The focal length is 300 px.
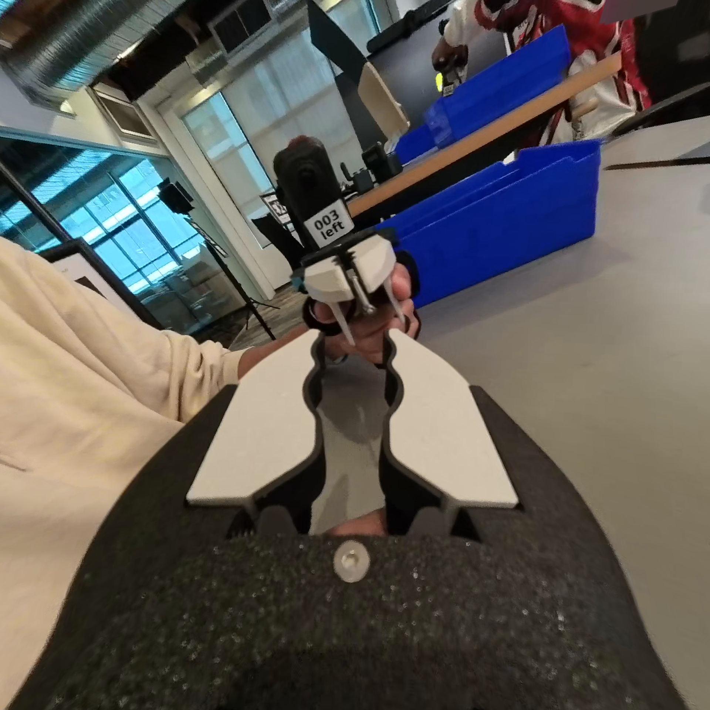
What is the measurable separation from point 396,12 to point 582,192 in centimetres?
495.5

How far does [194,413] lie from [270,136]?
16.336 feet

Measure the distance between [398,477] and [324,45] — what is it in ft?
4.996

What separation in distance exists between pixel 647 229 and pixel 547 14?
91.5 centimetres

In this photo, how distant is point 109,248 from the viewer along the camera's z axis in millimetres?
4242

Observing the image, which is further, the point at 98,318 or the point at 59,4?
the point at 59,4

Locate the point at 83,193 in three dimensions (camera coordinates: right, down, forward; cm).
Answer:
(-355.6, -211.6, 390.5)

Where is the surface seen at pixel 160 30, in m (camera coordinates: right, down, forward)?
(-2.008, -3.342, 3.072)

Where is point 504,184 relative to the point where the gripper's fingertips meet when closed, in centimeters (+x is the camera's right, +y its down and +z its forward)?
(25.5, -28.1, 36.4)

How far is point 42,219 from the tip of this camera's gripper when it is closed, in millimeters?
1753

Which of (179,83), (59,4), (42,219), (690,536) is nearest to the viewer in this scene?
(690,536)

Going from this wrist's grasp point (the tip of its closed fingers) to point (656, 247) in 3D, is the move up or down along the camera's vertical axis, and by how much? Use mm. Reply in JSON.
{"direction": "up", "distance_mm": 96}

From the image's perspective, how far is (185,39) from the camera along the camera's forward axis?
3274 mm

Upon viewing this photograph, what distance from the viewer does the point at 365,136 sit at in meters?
3.575

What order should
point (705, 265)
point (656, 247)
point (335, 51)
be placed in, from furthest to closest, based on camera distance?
point (335, 51) → point (656, 247) → point (705, 265)

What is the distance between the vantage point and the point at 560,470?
0.068 metres

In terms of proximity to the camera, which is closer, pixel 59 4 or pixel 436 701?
pixel 436 701

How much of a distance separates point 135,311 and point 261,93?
15.417 ft

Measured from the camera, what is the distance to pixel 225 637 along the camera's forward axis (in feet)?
0.135

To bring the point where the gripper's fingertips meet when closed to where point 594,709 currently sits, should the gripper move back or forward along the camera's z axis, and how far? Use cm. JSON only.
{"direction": "back", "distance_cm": 10.7}

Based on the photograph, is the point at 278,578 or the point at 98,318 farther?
the point at 98,318

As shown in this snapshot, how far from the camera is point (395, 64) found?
3.046 m

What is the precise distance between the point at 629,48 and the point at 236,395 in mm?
1496

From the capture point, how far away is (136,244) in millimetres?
4318

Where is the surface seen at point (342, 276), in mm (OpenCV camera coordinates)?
(-7, -44, 167)

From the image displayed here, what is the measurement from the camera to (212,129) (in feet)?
13.553

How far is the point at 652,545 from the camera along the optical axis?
0.132 m
